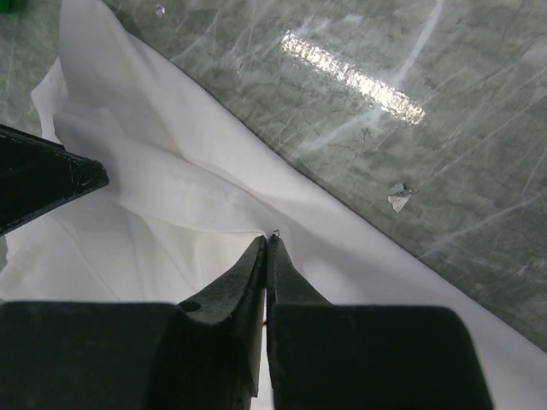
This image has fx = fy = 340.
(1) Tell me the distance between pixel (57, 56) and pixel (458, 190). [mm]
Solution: The distance is about 284 millimeters.
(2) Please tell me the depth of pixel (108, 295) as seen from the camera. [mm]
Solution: Maybe 253 millimeters.
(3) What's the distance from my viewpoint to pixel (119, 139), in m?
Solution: 0.204 meters, roughly.
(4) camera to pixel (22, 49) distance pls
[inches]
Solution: I'd estimate 10.4 inches.
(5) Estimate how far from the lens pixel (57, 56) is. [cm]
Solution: Depth: 24.8 centimeters.
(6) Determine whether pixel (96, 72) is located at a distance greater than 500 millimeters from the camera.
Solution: no
